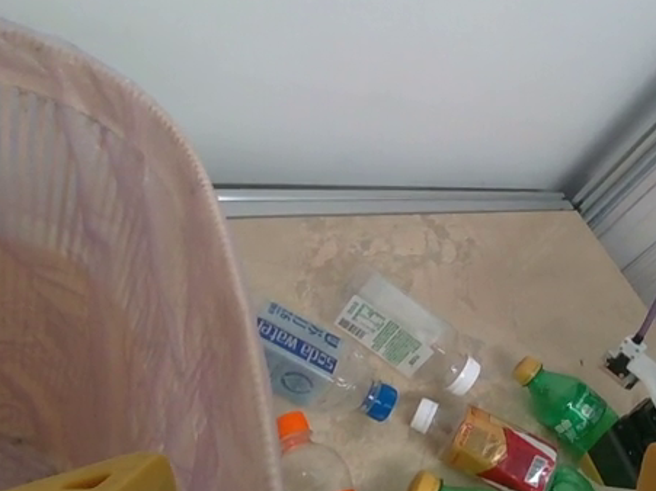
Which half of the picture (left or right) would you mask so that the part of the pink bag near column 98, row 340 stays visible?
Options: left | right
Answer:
right
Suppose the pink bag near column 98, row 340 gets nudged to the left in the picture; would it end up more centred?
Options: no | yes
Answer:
no
